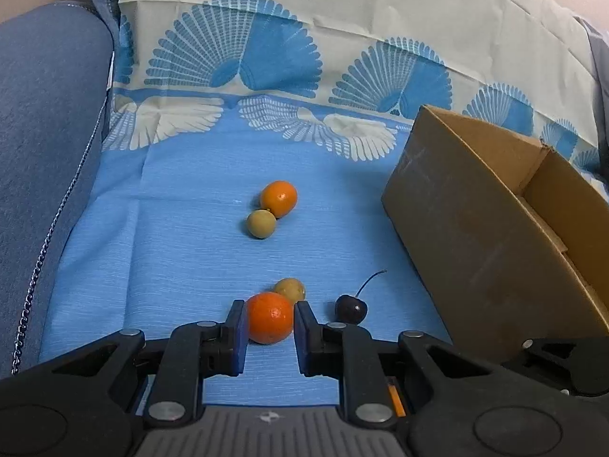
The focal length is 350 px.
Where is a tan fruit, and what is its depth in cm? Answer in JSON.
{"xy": [291, 289], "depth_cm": 27.2}
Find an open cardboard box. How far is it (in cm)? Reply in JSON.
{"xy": [514, 229], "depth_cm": 23.1}
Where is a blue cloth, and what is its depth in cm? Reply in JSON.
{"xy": [188, 248], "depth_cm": 31.1}
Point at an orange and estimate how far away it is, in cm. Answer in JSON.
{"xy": [269, 317], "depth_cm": 23.8}
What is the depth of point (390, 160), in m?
0.516
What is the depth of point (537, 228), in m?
0.209
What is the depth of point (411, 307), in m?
0.313
